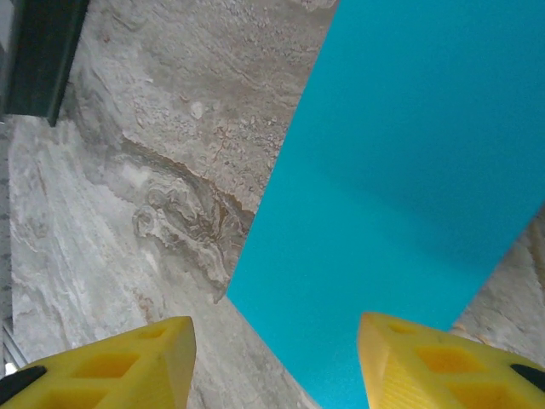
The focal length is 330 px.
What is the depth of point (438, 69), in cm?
11.3
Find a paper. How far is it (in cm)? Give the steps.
Pixel: (400, 188)
Edges: (283, 146), (516, 236)
Apparent size = √((516 - 283)² + (236 - 146)²) = 250 px
Real size ≈ 9.6 cm
Depth = focal length × real size / apparent size = 330 × 9.6 / 250 = 12.7 cm
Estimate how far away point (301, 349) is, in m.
0.155
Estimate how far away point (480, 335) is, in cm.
11.8
